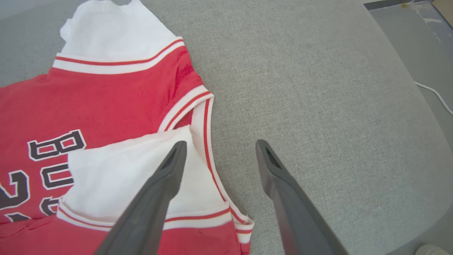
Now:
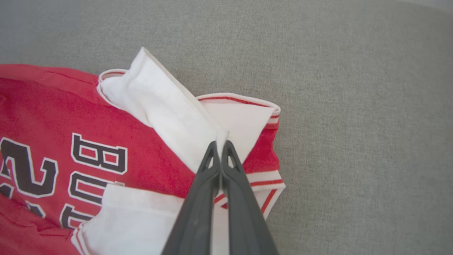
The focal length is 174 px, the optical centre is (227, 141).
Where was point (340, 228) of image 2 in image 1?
[253, 100]
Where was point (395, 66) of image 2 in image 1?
out of view
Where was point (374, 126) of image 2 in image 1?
[252, 27]
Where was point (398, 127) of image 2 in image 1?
[269, 22]
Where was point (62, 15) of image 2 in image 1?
out of view
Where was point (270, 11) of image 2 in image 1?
out of view
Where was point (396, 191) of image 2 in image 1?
[283, 61]
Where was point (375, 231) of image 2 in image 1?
[279, 91]
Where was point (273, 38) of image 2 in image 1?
out of view
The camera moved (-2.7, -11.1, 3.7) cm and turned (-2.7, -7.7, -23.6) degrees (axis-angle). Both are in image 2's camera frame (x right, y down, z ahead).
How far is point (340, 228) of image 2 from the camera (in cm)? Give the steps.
Match in image 1: (253, 100)
Lens distortion: small
With the camera's turn undone = (253, 100) rotated by (2.7, 7.7, 23.6) degrees = (294, 109)
Parallax in y = 109 - 228 = -119 px
Pixels from centre = 109 - 141 = -32 px
Depth = (focal length · move down - pixels from centre · move ahead) / parallax = (174 · (-11.1) - (-32) · 3.7) / (-119) = (-1931.4 - (-118.4)) / (-119) = -1813 / (-119) = 15.2 cm
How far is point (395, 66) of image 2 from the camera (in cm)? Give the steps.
Match in image 1: out of view, so can't triangulate
Depth by eye ≈ 18.4 cm
